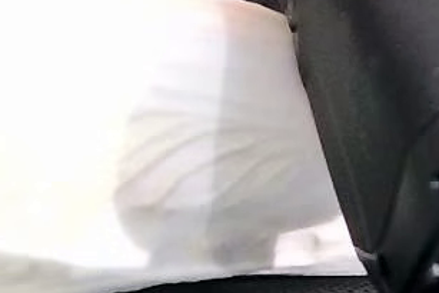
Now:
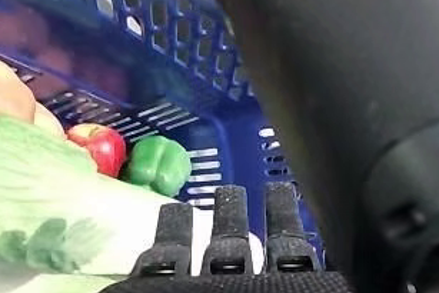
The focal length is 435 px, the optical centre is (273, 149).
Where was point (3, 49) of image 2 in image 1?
out of view
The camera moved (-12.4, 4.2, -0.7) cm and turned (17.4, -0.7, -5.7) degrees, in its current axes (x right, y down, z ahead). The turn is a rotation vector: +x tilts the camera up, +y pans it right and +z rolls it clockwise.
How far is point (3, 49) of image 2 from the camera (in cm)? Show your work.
Match in image 1: out of view, so can't triangulate
Estimated depth ≈ 35.8 cm
